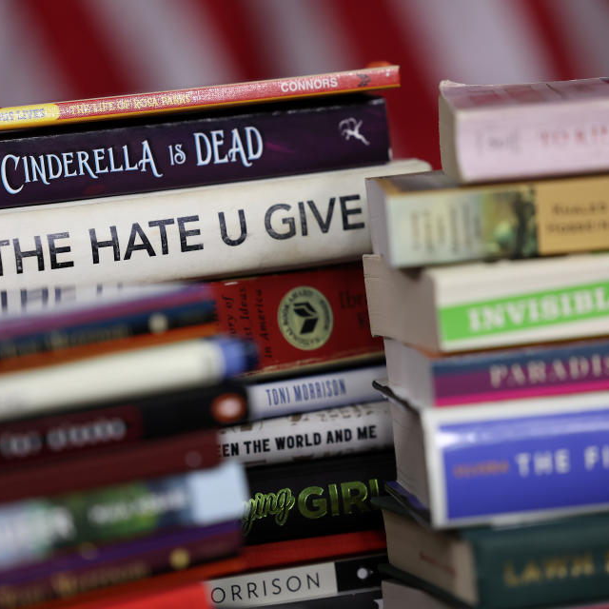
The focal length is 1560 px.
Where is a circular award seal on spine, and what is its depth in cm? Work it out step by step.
Location: (305, 318)
Edge pixels: (297, 287), (313, 348)
Size in pixels = √((313 - 297)² + (348 - 287)²) = 63 px
True size ≈ 2.6 cm
Depth = focal length · true size / size in pixels = 1560 · 2.6 / 63 = 64.4 cm
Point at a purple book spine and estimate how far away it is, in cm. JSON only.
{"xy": [137, 158], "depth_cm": 62.5}
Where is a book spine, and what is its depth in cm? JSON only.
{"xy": [156, 233], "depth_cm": 61.7}
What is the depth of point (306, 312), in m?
0.640
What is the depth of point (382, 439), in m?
0.626
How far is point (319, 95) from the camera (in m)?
0.635
